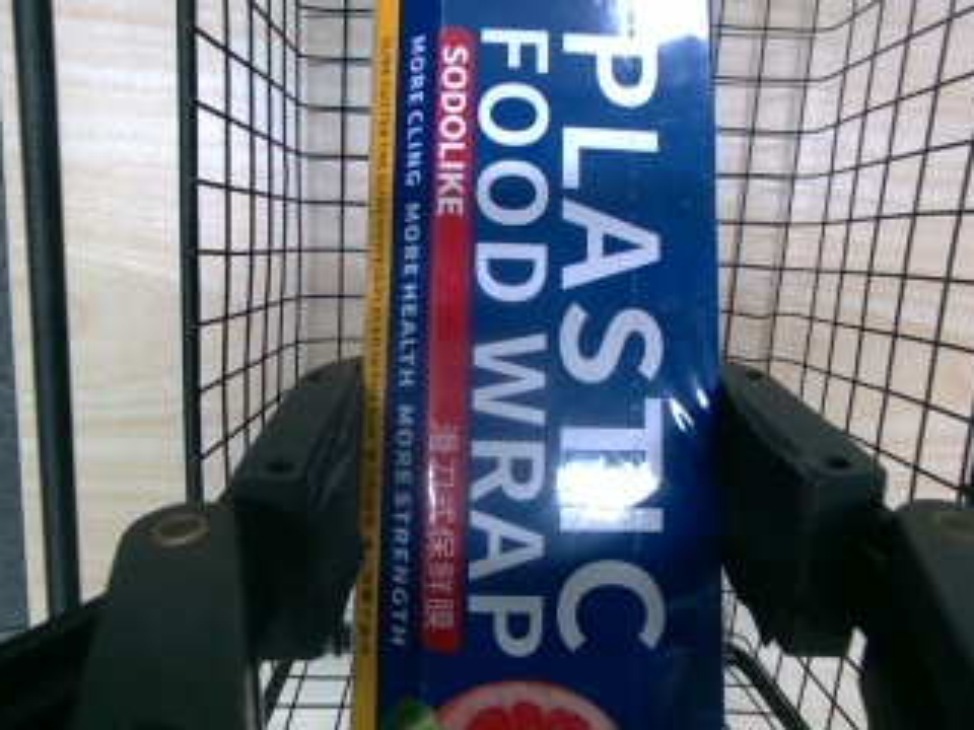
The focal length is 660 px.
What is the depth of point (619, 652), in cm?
8.1
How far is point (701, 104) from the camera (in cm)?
8.7
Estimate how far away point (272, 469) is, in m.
0.067
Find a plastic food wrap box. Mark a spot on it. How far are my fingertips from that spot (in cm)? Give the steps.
Where the fingertips would meet: pixel (522, 409), depth ≈ 11.4 cm
Plastic food wrap box: pixel (552, 348), depth ≈ 8.2 cm
Forward = object depth − fingertip depth = 8.2 − 11.4 = -3.2 cm
Right of the fingertips ≈ 0.1 cm
Down from the fingertips ≈ -1.0 cm
Distance = √(forward² + right² + down²) = √((-3.2)² + 0.1² + (-1.0)²) = 3.4 cm
